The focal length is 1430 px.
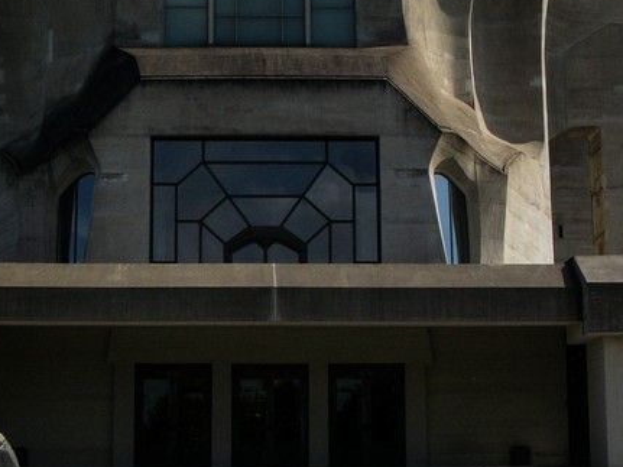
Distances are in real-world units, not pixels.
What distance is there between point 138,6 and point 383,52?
636 cm

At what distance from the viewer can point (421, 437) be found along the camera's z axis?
106 ft

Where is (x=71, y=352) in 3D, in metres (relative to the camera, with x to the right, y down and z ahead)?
(-5.39, 2.66, 32.00)

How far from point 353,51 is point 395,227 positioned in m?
4.77

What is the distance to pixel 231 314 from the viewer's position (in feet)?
93.5

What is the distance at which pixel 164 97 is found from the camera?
113 feet

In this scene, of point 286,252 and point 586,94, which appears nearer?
point 286,252

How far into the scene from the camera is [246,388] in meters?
32.1

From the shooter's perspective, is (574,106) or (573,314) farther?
(574,106)

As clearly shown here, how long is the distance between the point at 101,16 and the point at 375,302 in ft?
40.9

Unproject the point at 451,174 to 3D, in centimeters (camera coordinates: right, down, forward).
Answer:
(348, -148, 3569)

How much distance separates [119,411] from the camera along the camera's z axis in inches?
1250

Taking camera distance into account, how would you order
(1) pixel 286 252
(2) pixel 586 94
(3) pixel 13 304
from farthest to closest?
(2) pixel 586 94 > (1) pixel 286 252 > (3) pixel 13 304

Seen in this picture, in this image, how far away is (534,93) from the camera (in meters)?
39.4

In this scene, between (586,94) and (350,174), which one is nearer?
(350,174)

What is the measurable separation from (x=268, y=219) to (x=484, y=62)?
9.00 m

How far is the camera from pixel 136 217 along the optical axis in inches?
1331

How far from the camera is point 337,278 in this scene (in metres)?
28.9

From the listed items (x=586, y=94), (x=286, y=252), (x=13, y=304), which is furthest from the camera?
(x=586, y=94)

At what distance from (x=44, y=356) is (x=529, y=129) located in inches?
591

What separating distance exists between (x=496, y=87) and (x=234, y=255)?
32.5 feet

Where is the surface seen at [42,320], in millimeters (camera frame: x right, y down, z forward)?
(-5363, 1732, 28378)

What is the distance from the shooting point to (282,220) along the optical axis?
1345 inches
